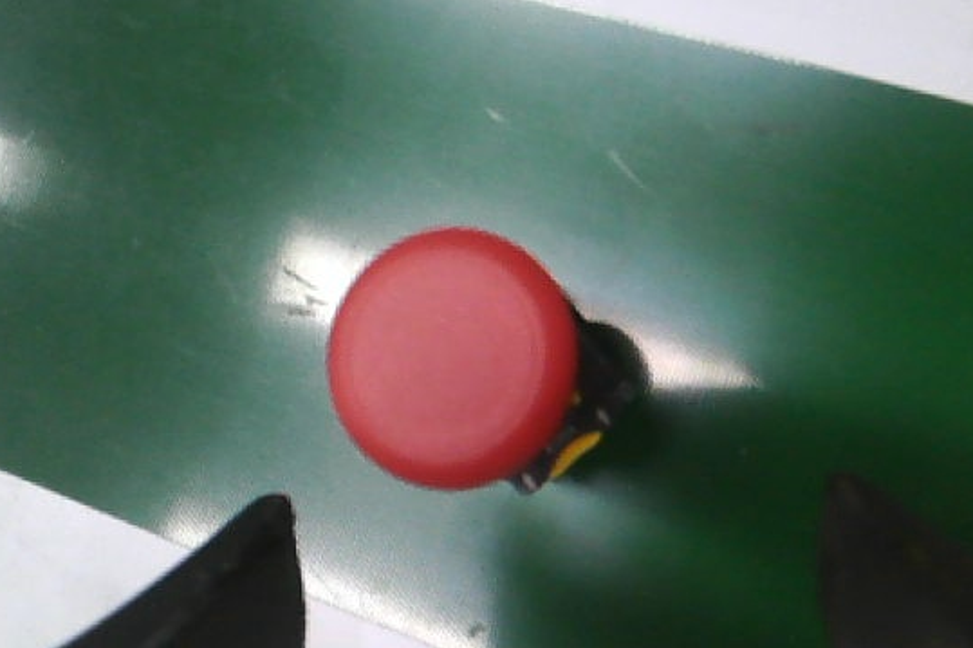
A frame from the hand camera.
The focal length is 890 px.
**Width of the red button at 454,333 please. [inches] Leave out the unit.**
1.2

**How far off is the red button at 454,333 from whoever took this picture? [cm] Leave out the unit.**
10.6

